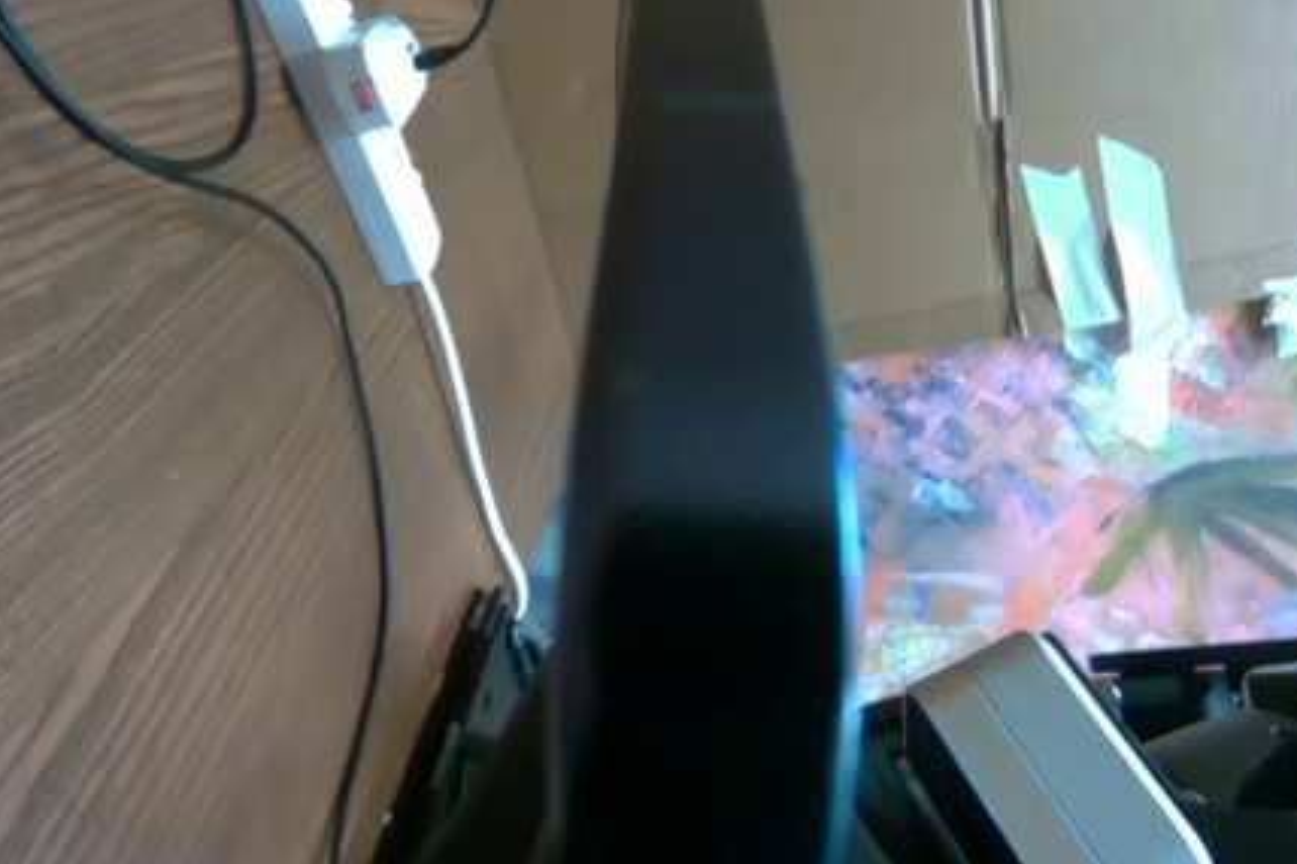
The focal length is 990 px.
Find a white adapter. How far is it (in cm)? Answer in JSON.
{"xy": [350, 59], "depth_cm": 50.9}
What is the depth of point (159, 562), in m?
0.365
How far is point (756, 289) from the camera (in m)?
0.066
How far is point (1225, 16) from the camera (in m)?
0.823
